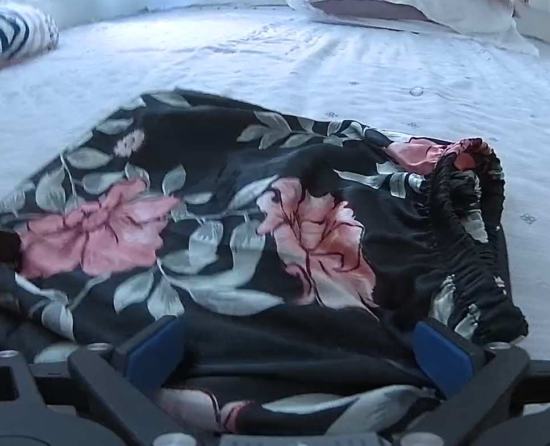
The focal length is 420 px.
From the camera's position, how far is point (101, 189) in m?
0.261

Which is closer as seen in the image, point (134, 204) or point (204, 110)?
point (134, 204)

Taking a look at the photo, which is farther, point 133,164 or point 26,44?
point 26,44

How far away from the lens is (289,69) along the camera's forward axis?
0.588 m

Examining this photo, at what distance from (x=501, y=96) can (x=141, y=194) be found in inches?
21.41

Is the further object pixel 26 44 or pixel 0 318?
pixel 26 44

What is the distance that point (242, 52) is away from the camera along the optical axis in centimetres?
72.3

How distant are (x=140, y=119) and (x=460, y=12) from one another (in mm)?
1151

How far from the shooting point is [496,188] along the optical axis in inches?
8.80

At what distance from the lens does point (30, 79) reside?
0.647 meters

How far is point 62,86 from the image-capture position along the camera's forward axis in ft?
1.893

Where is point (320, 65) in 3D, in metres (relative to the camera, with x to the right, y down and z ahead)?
(0.068, -0.245, 0.630)

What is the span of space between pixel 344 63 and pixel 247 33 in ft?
1.309

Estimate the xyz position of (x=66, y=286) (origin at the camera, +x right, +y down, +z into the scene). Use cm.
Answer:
(-10.1, 3.0, 18.7)

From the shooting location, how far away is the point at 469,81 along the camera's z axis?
1.986ft

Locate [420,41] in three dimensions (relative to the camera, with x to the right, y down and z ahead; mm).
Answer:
(370, -470, 985)

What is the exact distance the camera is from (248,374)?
0.127m

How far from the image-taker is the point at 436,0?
108.6 cm

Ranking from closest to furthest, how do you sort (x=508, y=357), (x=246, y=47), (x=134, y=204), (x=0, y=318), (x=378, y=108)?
(x=508, y=357)
(x=0, y=318)
(x=134, y=204)
(x=378, y=108)
(x=246, y=47)

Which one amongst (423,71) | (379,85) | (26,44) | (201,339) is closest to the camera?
(201,339)

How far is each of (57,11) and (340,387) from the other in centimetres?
185.6

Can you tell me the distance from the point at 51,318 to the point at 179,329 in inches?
2.74

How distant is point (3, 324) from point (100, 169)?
0.142 meters
